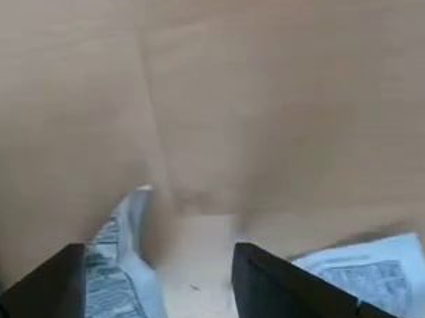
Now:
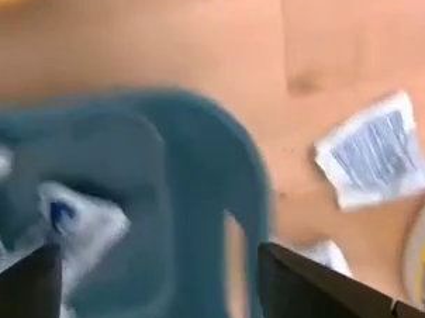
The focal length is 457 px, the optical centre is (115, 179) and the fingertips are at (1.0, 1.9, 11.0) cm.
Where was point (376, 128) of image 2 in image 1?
[350, 278]
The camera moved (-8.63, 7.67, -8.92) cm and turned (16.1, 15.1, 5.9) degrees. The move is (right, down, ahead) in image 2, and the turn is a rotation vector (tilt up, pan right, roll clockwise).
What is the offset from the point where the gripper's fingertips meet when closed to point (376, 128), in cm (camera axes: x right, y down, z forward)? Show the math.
Same point in image 1: (350, 278)
Lens distortion: small
Without the rotation = (350, 278) rotated by (-16.1, -15.1, -5.9) degrees = (242, 388)
Shift in y = 388 - 128 = 260 px
Pixels from centre = 388 - 179 = 209 px
Depth = (focal length · move down - pixels from centre · move ahead) / shift = (457 · 7.67 - 209 · (-8.92)) / 260 = (3505.19 - (-1864.28)) / 260 = 5369.47 / 260 = 20.7 cm
Right of the camera ≈ 12.0 cm
Down from the camera ≈ -2.3 cm
From the fingertips = (right, down, depth) - fingertips = (12.0, -2.3, 20.7) - (1.0, 1.9, 11.0) = (11.0, -4.2, 9.7) cm
Between the fingers? no
